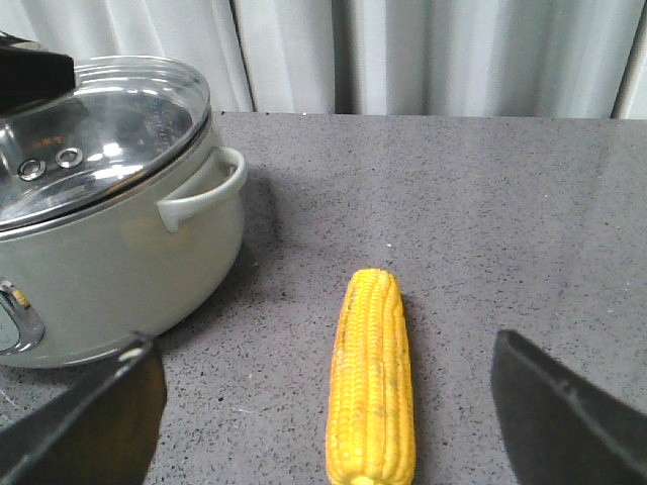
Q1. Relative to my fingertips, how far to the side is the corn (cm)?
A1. Relative to the jaws, the side-to-side position of the corn is 2.8cm to the right.

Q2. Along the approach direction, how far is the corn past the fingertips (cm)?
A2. Depth-wise, along the approach, the corn lies in front of the fingers by 13.8cm.

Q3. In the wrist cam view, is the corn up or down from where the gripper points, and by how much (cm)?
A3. Measured in the wrist cam image, the corn's vertical distance from the end effector's aim line is 10.9cm down.

